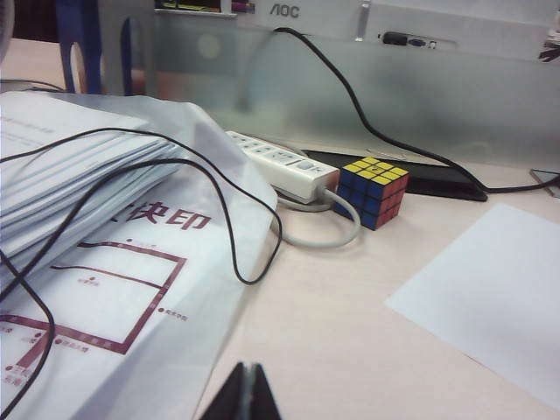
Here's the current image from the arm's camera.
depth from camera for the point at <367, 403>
About 10.3 in
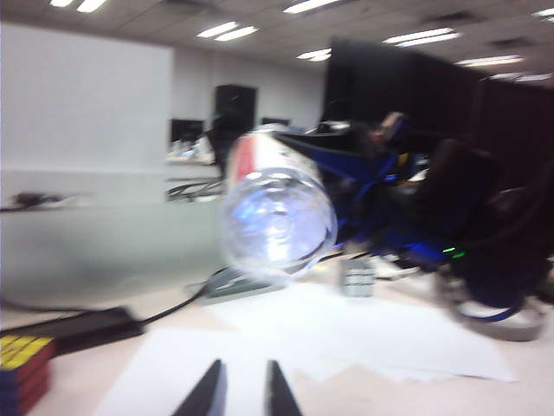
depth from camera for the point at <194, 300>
About 27.7 in
